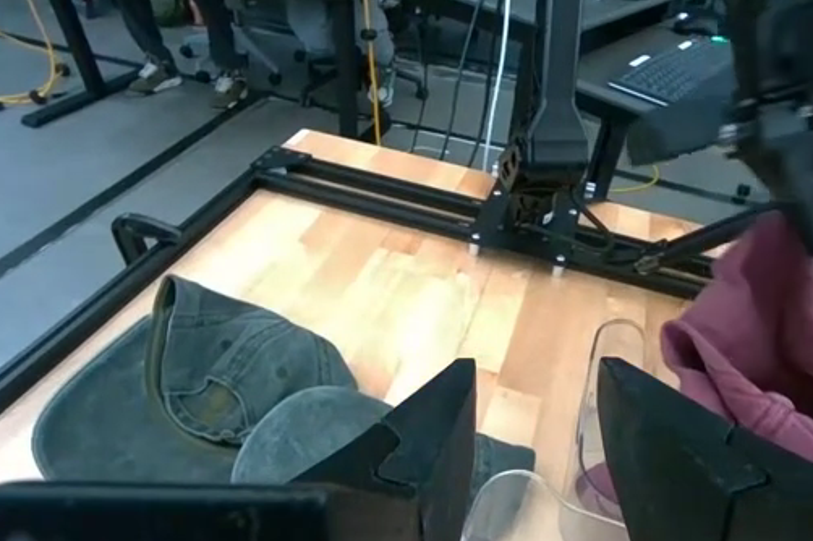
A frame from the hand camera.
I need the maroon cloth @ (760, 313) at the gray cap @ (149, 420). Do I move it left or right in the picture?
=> left
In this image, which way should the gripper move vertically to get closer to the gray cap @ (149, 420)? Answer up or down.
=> down
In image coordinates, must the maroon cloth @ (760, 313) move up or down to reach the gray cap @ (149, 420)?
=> down
